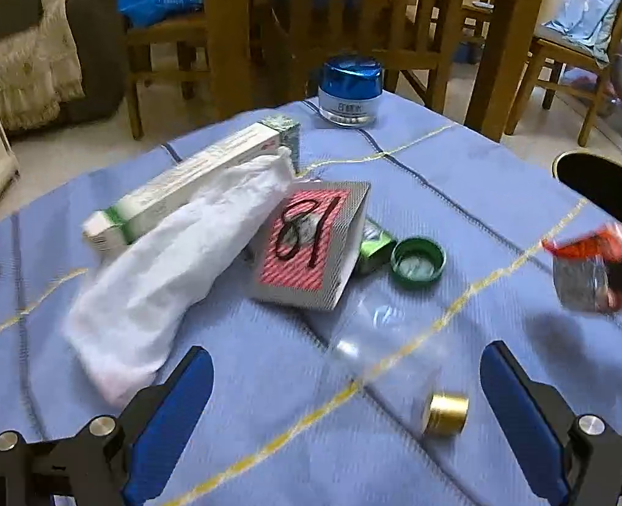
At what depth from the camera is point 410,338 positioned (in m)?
0.197

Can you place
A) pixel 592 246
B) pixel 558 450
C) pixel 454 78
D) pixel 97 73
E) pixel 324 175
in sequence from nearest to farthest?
pixel 558 450, pixel 592 246, pixel 324 175, pixel 97 73, pixel 454 78

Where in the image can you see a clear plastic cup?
(385,341)

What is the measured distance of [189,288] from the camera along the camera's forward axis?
0.628 ft

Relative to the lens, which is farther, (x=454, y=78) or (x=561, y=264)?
(x=454, y=78)

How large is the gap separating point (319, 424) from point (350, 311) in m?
0.069

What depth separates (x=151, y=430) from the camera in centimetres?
7.6

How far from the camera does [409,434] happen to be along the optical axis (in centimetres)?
16.0

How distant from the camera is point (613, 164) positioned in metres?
0.418

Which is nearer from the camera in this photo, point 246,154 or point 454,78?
point 246,154

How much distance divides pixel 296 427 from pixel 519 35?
1.034 meters

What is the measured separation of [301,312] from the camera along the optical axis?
211 millimetres

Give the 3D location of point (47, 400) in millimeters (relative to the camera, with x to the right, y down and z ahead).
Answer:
(-153, 83, 163)

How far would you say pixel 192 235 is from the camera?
0.642ft

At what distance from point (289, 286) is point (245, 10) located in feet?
2.349

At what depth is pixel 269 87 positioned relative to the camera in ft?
2.949

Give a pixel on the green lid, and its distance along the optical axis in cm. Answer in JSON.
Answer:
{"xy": [418, 260], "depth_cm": 23.0}

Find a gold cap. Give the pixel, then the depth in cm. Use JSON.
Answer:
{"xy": [446, 412], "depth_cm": 14.9}

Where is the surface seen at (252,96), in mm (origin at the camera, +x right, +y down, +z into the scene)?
(-145, -366, 825)

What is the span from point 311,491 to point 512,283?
0.178 meters
